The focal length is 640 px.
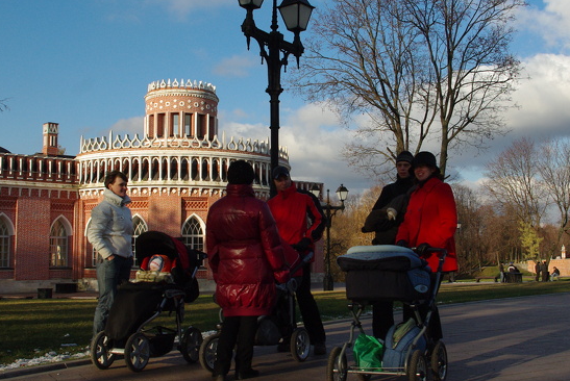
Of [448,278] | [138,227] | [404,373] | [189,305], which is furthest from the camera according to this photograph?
[448,278]

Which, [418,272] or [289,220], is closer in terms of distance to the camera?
[418,272]

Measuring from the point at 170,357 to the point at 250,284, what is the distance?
2.39 m

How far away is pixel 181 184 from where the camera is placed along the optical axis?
39.4 m

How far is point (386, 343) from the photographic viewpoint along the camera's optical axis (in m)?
5.27

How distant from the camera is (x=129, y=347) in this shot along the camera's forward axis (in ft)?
20.9

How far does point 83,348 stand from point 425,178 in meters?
4.86

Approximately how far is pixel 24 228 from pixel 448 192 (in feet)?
130

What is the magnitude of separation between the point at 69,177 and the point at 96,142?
309 cm

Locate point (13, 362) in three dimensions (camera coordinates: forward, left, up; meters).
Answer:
(7.01, 2.96, -1.88)

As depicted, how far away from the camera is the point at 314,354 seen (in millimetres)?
7409

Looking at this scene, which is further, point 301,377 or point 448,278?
point 448,278

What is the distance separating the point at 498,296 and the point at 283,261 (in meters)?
13.1

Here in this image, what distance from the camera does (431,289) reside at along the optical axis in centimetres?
540

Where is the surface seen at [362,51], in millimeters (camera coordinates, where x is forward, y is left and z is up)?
(23887, -2884, 5202)

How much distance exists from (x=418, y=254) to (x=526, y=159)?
4974cm

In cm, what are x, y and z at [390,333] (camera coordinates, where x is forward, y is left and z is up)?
(529, -87, -118)

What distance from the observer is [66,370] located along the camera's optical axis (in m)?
6.68

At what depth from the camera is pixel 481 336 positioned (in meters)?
8.54

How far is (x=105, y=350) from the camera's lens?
6.63 metres

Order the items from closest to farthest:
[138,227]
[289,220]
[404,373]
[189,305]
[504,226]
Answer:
[404,373] < [289,220] < [189,305] < [138,227] < [504,226]

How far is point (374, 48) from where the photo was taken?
2379cm

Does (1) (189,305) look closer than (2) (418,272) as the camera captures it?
No
